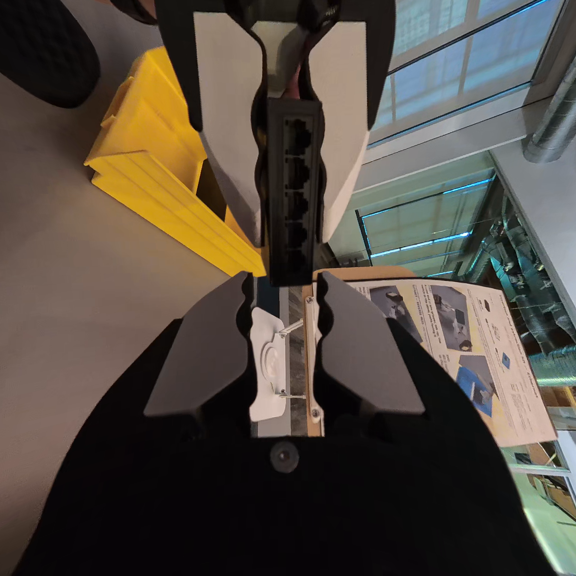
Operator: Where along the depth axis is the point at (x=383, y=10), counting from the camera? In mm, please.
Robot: About 101mm
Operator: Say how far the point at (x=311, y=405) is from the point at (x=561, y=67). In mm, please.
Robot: About 4050mm
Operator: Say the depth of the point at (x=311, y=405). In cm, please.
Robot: About 38.5cm
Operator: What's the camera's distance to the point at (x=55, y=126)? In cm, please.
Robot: About 25.0cm
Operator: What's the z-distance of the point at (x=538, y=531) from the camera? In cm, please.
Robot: About 274.7cm
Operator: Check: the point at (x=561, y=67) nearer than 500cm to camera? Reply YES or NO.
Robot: YES
